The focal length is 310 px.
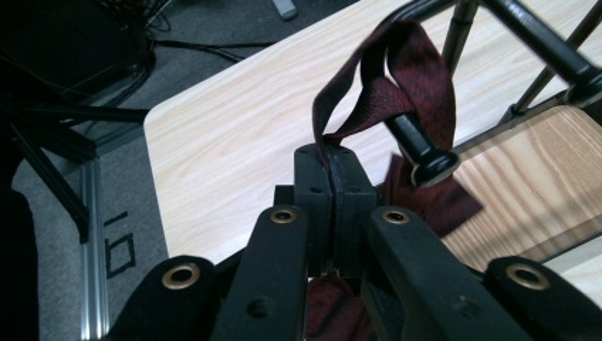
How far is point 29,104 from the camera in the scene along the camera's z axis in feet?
3.385

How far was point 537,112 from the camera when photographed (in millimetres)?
250

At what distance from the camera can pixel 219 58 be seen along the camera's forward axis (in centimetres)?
129.7

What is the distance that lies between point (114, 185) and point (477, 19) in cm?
125.2

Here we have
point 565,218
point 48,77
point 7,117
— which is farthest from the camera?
point 48,77

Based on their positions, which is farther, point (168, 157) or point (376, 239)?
point (168, 157)

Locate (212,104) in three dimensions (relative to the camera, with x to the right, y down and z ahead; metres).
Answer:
(-0.105, -0.078, 0.364)

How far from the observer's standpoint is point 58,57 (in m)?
1.161

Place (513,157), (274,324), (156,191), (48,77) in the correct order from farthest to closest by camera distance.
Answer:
(48,77), (156,191), (513,157), (274,324)

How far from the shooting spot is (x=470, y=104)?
0.286 m

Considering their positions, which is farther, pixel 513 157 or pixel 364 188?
pixel 513 157

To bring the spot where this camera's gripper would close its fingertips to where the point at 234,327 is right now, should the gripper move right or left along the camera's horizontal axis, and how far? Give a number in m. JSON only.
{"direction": "left", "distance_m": 0.020}

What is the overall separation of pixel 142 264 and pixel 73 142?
574 mm

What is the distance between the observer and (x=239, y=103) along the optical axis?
35.5 centimetres

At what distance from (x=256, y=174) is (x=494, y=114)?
23.0 centimetres

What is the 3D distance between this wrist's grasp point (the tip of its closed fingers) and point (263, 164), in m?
0.208

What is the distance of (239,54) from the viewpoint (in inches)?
50.35

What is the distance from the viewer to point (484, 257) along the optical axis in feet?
0.735

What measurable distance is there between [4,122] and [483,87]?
1.295 metres

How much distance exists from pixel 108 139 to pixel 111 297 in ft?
2.077

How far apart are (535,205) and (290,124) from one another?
224 mm

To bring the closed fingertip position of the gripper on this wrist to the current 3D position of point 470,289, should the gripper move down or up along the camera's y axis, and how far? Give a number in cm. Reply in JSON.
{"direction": "down", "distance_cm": 1.9}

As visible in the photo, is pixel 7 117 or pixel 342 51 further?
pixel 7 117

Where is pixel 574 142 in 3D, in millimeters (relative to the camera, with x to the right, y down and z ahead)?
(215, -22, 241)

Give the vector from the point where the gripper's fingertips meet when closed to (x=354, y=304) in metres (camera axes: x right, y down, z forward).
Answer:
(0.031, 0.101, 0.124)

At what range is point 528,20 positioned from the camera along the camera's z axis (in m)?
0.089

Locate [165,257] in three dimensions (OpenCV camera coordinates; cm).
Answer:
(-43.8, 28.1, 99.2)
